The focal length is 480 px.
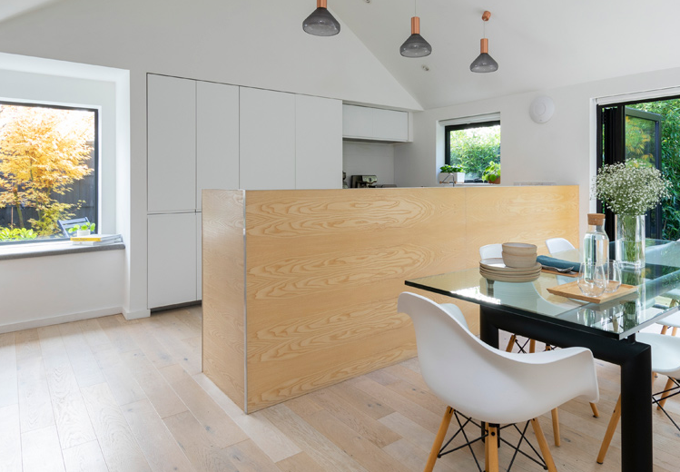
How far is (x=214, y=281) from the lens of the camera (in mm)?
2890

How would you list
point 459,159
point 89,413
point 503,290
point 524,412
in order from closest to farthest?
point 524,412 → point 503,290 → point 89,413 → point 459,159

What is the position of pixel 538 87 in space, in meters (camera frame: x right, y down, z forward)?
(2.06, -1.53, 4.63)

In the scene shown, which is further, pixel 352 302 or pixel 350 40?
pixel 350 40

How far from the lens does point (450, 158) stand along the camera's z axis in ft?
19.5

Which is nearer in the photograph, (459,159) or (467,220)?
(467,220)

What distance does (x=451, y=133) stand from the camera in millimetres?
5917

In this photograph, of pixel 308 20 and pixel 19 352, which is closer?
pixel 308 20

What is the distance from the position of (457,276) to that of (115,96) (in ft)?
13.3

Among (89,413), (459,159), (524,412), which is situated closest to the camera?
(524,412)

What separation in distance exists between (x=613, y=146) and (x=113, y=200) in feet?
15.9

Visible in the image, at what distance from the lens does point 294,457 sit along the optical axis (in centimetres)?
212

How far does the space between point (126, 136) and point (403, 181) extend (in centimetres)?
346

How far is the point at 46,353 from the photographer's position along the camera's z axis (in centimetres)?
353

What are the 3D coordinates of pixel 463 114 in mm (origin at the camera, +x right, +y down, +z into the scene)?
(1508, -1463, 5510)

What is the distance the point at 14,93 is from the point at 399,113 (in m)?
3.90

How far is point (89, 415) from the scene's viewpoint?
8.57 ft

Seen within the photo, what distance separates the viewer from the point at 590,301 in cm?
171

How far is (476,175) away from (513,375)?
176 inches

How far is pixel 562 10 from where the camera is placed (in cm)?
356

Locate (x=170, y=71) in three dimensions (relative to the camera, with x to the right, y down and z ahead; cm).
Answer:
(-140, -143, 421)

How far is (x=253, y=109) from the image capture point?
4.66 metres

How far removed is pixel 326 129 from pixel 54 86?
2489 millimetres
